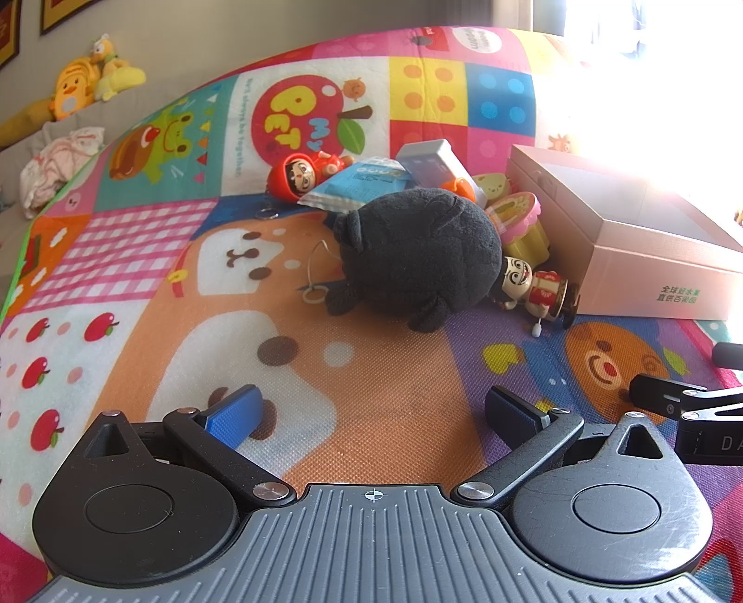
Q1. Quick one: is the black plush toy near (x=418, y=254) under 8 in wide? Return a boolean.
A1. true

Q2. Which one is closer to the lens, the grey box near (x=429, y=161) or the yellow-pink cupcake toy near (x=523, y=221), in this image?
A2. yellow-pink cupcake toy

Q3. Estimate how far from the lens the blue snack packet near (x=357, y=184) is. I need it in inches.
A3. 10.7

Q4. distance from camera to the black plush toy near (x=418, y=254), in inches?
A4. 6.2

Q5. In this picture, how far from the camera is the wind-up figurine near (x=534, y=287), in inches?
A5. 7.5

